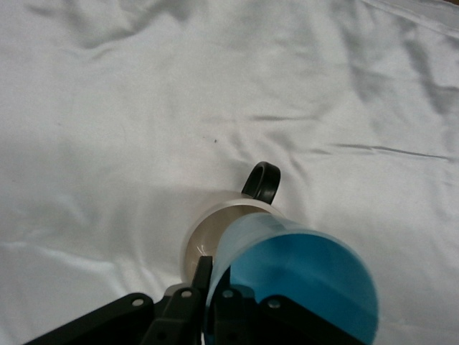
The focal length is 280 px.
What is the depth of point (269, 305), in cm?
10.9
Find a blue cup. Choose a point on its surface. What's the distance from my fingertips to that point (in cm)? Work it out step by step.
Where the fingertips would meet: pixel (214, 280), depth ≈ 16.4 cm
Blue cup: pixel (276, 256), depth ≈ 19.5 cm
Ahead = object depth − fingertip depth = 19.5 − 16.4 = 3.1 cm
Right of the fingertips ≈ 4.2 cm
Down from the fingertips ≈ -0.5 cm
Total distance = √(ahead² + right² + down²) = √(3.1² + 4.2² + (-0.5)²) = 5.2 cm
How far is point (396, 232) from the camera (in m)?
0.316
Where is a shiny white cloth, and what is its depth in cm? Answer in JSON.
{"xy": [144, 107], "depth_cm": 27.9}
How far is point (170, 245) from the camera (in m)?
0.291
